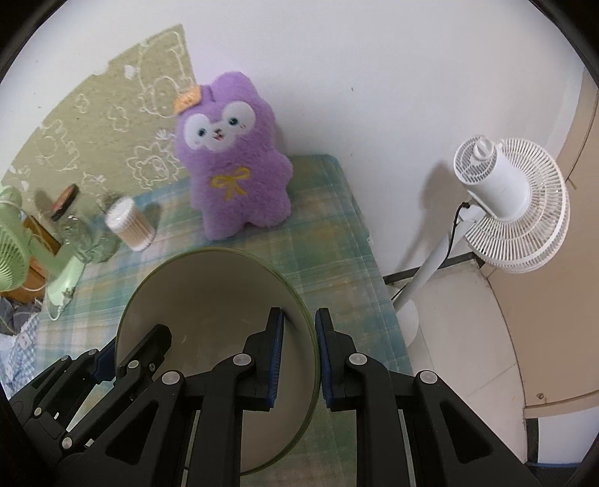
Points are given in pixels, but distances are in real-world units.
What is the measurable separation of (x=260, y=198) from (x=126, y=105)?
27.9 cm

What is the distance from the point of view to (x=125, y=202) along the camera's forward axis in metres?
0.267

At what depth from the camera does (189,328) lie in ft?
0.492

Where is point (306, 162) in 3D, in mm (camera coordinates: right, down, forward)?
(14, -157, 365)

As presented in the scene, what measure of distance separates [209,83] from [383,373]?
1.213 ft

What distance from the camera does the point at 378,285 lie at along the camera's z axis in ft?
0.790

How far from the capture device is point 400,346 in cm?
20.3

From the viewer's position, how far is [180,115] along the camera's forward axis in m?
0.232

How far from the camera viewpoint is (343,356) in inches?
3.27

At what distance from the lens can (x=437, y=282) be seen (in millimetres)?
970

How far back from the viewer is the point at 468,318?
85.2cm

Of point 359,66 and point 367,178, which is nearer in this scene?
point 359,66

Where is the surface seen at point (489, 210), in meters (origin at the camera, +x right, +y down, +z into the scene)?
(0.354, -0.085, 0.312)

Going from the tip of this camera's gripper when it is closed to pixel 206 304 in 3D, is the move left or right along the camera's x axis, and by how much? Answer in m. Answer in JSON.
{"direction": "left", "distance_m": 0.066}

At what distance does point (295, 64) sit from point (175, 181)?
0.959 ft

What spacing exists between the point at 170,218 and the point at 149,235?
48 millimetres

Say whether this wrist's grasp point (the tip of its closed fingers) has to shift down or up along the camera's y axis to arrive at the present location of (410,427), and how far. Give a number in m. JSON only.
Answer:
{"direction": "down", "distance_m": 0.024}

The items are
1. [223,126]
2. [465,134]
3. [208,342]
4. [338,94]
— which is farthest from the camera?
[465,134]

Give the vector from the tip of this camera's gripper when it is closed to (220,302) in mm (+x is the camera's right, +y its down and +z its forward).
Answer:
(-54, -5, 22)

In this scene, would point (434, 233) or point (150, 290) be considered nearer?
point (150, 290)

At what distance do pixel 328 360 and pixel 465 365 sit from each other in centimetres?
109.1

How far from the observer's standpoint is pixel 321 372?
9.1 cm

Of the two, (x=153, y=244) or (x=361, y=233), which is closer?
(x=361, y=233)

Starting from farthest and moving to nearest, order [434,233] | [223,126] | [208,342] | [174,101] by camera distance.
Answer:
1. [434,233]
2. [174,101]
3. [223,126]
4. [208,342]

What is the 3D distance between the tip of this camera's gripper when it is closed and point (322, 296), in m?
0.115

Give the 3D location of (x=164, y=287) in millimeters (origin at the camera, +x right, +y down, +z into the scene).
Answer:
(-88, 20, 134)

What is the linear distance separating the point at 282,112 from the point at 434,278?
1019 millimetres
